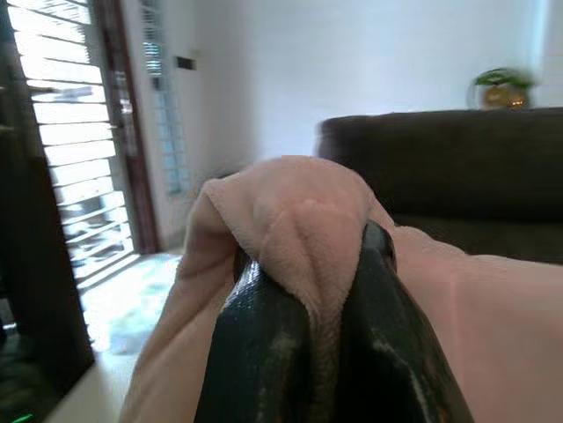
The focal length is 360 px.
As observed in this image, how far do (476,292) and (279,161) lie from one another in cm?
6.4

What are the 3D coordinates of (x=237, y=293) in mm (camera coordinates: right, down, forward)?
(-8, 15, 62)

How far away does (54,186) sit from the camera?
824 millimetres

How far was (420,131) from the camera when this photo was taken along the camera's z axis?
741 millimetres

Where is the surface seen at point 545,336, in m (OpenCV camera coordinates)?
(0.063, 0.031, 0.086)

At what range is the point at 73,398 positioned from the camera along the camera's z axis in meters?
0.776

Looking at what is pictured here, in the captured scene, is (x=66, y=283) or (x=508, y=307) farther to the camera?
(x=66, y=283)

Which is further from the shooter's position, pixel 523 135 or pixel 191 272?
pixel 523 135

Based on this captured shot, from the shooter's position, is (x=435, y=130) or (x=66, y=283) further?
(x=66, y=283)

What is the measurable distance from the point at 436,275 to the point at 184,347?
75 millimetres

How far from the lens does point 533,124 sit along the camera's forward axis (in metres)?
0.720

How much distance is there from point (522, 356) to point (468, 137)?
0.738 metres

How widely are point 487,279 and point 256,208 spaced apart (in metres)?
0.073

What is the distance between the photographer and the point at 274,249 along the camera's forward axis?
61mm

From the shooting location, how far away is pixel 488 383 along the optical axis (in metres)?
0.082

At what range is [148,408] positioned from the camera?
0.309 feet

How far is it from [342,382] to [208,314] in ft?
0.185

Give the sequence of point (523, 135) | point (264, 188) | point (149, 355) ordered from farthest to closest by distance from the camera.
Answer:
1. point (523, 135)
2. point (149, 355)
3. point (264, 188)

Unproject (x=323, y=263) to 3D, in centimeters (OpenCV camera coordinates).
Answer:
(0.6, 0.9, 6.0)

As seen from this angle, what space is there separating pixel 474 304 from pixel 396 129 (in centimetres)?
71.1

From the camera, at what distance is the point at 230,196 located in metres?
0.082

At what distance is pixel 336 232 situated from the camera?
0.210 feet

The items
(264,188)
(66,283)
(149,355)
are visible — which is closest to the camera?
(264,188)
